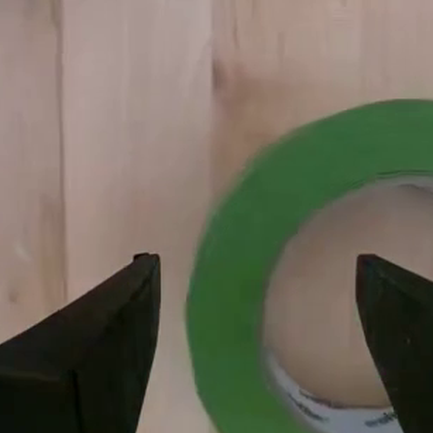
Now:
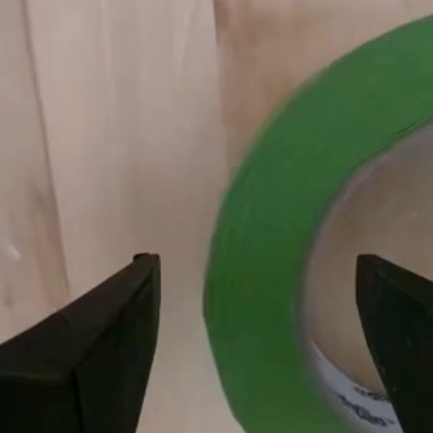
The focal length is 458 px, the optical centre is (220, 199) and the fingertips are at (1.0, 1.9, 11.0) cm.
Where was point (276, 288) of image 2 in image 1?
[246, 296]
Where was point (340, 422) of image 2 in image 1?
[289, 415]
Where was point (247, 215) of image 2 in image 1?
[228, 235]
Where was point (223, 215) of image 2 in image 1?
[209, 233]
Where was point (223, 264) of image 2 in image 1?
[202, 275]
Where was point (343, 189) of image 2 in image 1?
[304, 224]
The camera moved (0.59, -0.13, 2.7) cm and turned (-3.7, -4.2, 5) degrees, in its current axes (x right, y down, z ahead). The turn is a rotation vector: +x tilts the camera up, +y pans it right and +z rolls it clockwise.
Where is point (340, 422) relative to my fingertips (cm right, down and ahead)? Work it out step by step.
In image 1: (289, 415)
Lens distortion: small
Corrected for the turn = (289, 415) rotated by (3.7, 4.2, -5) degrees = (339, 375)
Parallax in y = 375 - 422 = -47 px
Pixels from centre = 375 - 199 = 176 px
Depth = (focal length * move down - pixels from centre * move ahead) / parallax = (458 * (-0.13) - 176 * 2.7) / (-47) = (-59.54 - 475.2) / (-47) = -534.74 / (-47) = 11.4 cm
Right of the camera = (x - centre x) * depth / focal length = (340 - 220) * 11.4 / 458 = 3.0 cm
Down from the camera = (y - centre y) * depth / focal length = (422 - 199) * 11.4 / 458 = 5.6 cm
From the fingertips = (right, down, depth) - fingertips = (3.0, 5.6, 11.4) - (1.0, 1.9, 11.0) = (2.0, 3.7, 0.4) cm
Between the fingers? no
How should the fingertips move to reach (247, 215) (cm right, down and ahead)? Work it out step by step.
In image 1: (228, 235)
Lens distortion: small
Corrected for the turn = (228, 235) rotated by (3.7, 4.2, -5) degrees = (263, 203)
Parallax in x = 263 - 247 = 16 px
Pixels from centre = 263 - 220 = 43 px
Depth = (focal length * move right - pixels from centre * move ahead) / parallax = (458 * 0.59 - 43 * 2.7) / 16 = (270.22 - 116.1) / 16 = 154.12 / 16 = 9.6 cm
Right of the camera = (x - centre x) * depth / focal length = (247 - 220) * 9.6 / 458 = 0.6 cm
Down from the camera = (y - centre y) * depth / focal length = (215 - 199) * 9.6 / 458 = 0.3 cm
From the fingertips = (right, down, depth) - fingertips = (0.6, 0.3, 9.6) - (1.0, 1.9, 11.0) = (-0.4, -1.6, -1.4) cm
Between the fingers? no
